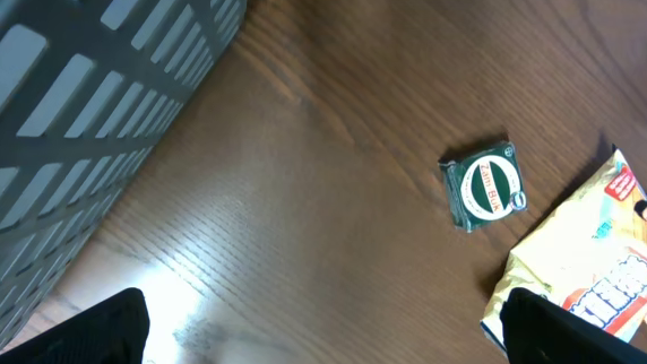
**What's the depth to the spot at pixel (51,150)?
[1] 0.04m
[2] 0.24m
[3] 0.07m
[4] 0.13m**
4

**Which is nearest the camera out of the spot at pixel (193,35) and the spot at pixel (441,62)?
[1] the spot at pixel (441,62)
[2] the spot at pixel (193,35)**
2

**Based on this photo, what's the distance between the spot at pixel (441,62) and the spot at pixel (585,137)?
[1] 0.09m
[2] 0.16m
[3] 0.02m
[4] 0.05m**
2

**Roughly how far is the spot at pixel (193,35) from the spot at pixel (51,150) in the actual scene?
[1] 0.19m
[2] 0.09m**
2

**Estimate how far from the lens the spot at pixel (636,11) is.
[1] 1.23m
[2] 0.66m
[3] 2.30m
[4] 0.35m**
4

